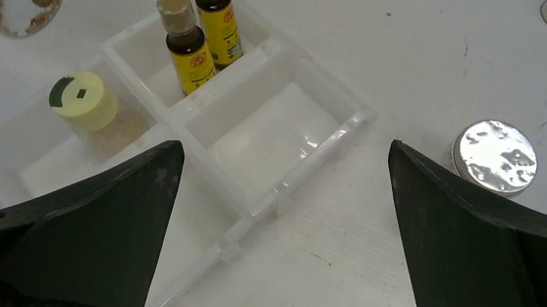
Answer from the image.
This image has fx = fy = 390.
Operator: Does the silver-lidded jar at (493,156) lie left or right of the jaws?
Robot: Right.
Operator: Determine if the end effector, advanced 27 mm along its pointing direction, would still be short of the silver-lidded jar at (493,156).
Robot: Yes.
